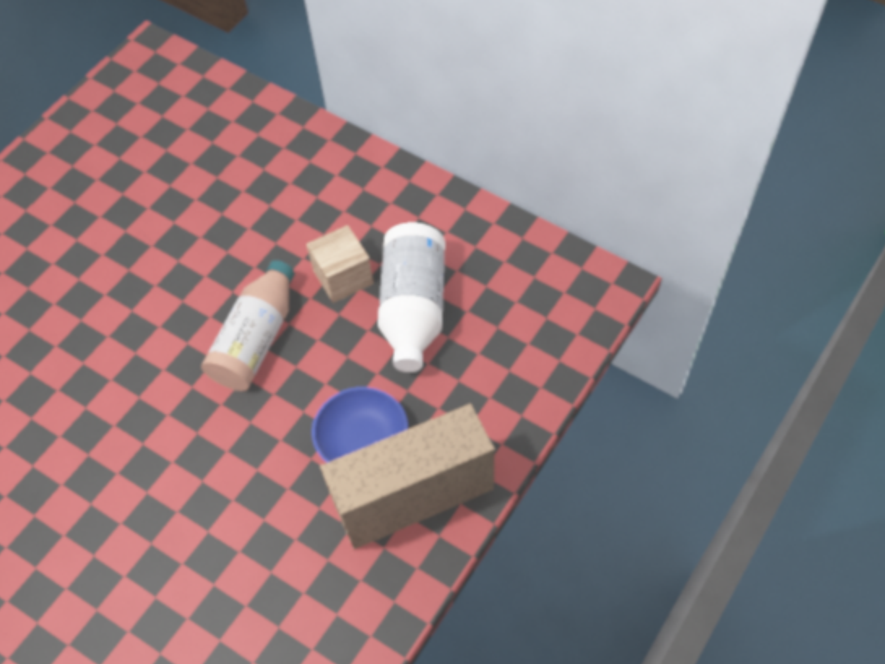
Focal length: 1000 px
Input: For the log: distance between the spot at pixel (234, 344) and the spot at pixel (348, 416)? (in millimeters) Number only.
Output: 140
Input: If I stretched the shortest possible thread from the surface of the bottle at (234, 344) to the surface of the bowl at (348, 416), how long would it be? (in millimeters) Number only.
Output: 83
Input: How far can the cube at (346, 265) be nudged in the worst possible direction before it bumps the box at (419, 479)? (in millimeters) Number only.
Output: 231
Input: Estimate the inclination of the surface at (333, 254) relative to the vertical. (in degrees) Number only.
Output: 90
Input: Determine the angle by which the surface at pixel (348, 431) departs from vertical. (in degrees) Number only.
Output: 89
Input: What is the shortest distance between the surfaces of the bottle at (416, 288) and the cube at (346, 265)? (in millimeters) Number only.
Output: 14
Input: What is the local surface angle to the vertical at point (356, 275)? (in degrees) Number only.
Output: 0
